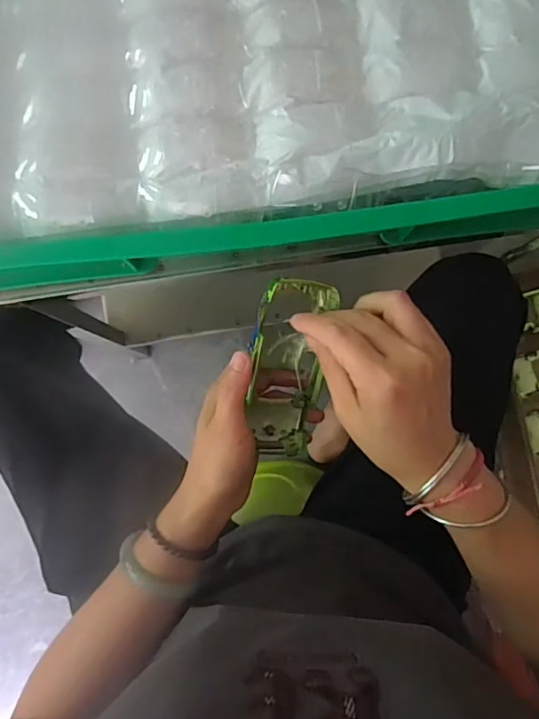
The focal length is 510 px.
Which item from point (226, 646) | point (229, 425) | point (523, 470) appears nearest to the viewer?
point (226, 646)

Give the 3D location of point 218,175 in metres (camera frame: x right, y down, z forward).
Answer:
(-0.034, -0.124, 0.346)

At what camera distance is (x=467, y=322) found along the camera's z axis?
541mm

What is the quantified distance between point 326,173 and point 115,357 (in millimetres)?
624

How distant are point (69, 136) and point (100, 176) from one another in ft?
0.125

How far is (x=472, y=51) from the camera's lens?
367 mm

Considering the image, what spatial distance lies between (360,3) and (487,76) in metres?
0.105

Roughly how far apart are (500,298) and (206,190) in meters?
0.336

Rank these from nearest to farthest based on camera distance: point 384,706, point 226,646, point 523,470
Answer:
point 384,706
point 226,646
point 523,470

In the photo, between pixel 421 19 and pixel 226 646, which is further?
pixel 421 19

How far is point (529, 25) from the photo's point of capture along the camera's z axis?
1.197ft

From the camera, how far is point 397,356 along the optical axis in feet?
0.934

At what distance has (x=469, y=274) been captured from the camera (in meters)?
0.536

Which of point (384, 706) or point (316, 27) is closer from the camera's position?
point (384, 706)

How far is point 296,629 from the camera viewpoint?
0.283 m

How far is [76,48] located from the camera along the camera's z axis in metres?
0.367

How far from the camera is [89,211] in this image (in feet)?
1.148

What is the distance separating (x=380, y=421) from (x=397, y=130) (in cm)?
19.7

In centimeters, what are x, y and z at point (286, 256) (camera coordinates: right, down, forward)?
(1.4, -8.6, 42.4)

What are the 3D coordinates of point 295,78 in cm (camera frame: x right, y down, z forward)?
(1.8, -19.3, 35.3)

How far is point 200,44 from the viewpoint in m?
0.365

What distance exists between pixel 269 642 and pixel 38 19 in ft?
1.450

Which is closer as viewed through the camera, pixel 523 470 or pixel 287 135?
pixel 287 135
